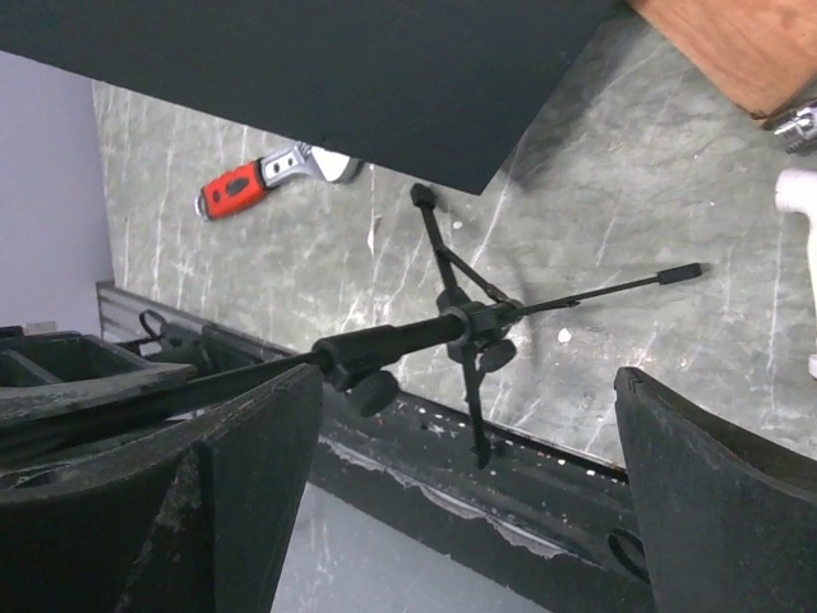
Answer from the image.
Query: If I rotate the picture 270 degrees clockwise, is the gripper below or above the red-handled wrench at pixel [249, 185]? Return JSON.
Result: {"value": "above"}
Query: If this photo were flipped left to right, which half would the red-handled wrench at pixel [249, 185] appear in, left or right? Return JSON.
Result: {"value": "right"}
